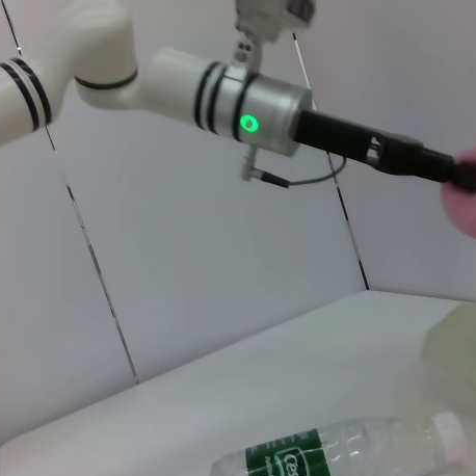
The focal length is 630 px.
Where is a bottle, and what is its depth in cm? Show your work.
Pixel: (359, 457)
Edges: (211, 471), (465, 452)
Size in the image = √((465 - 211)² + (471 - 452)²) = 255 px
Actual size ≈ 17.7 cm
Distance from the camera = focal length × actual size / size in the image = 630 × 17.7 / 255 = 43.7 cm
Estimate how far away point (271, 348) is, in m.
0.895
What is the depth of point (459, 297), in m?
0.840
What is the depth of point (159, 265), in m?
0.936
